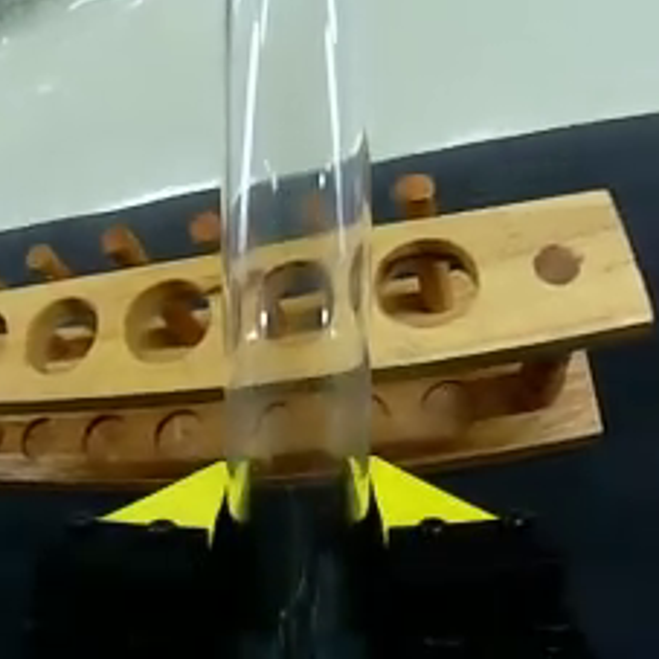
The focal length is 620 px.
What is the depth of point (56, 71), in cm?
199.9
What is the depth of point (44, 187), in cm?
160.4
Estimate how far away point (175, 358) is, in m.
0.136
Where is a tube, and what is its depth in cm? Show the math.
Position in the image: (300, 219)
Endpoints: (227, 371), (370, 371)
Apparent size = 370 - 227 = 143 px
Actual size ~ 2.6 cm
Distance = focal length * actual size / apparent size = 620 * 2.6 / 143 = 11.3 cm
